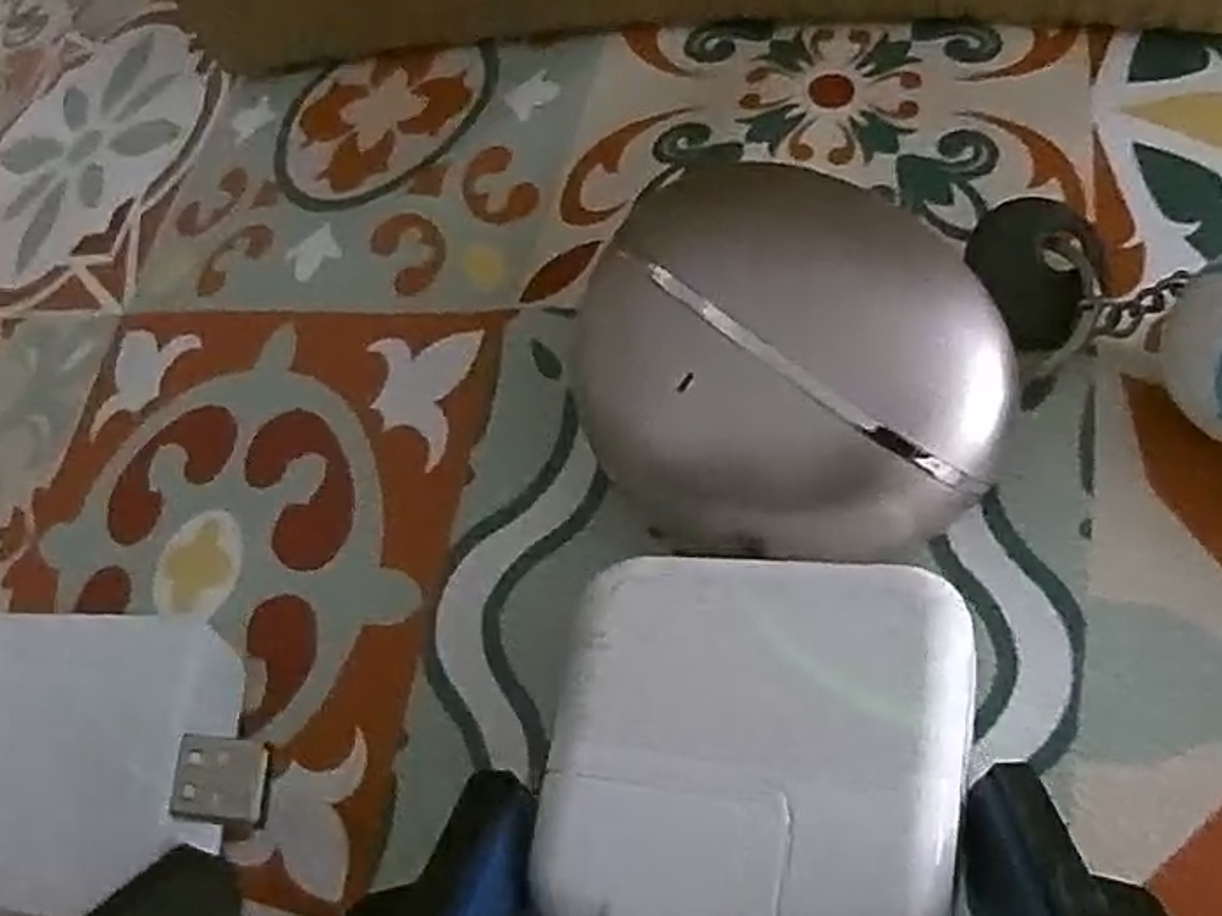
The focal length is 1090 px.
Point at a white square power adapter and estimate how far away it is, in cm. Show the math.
Location: (765, 730)
Endpoints: (554, 739), (962, 786)
Size in the image = sqrt((962 - 554)^2 + (786 - 739)^2) = 411 px
Actual size ≈ 4.2 cm
Distance = focal length * actual size / size in the image = 1090 * 4.2 / 411 = 11.1 cm
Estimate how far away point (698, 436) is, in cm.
12.9
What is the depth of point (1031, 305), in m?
0.149
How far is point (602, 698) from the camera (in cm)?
11.1
